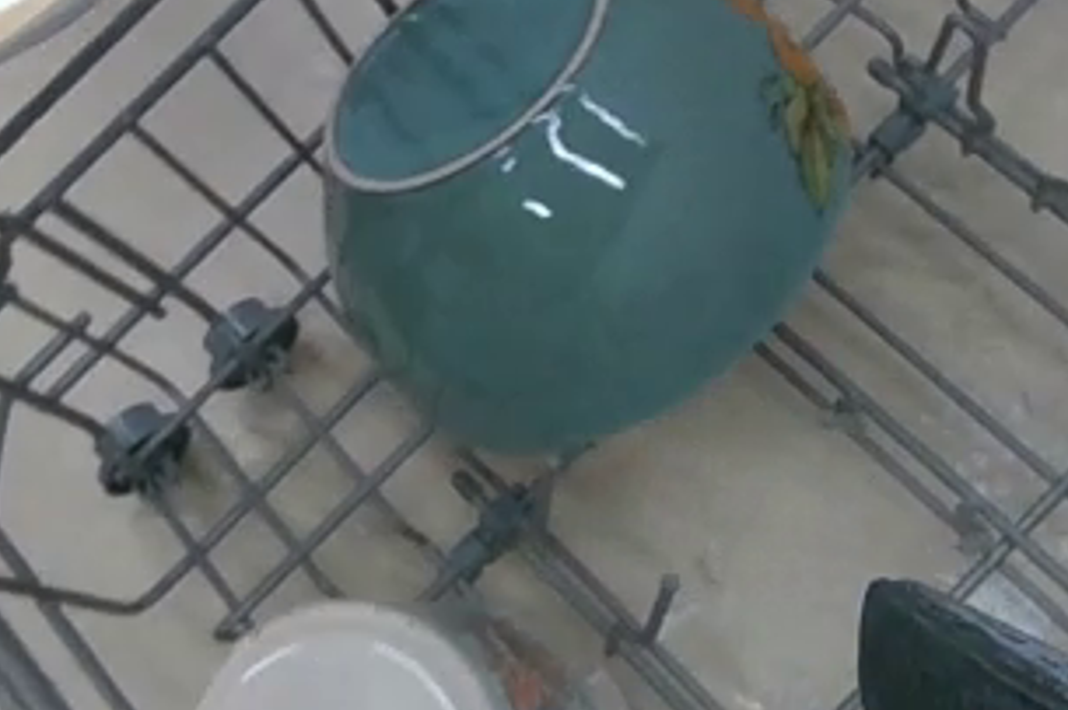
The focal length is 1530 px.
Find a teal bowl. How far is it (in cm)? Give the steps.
Position in the image: (583, 159)
Opposite edges: (380, 360), (760, 9)
Span in the image = sqrt((760 - 380)**2 + (360 - 9)**2) = 517 px
Actual span ~ 13.6 cm
Distance = focal length * actual span / span in the image = 1530 * 13.6 / 517 = 40.2 cm
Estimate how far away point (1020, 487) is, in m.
0.47
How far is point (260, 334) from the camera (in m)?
0.52
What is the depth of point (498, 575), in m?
0.49
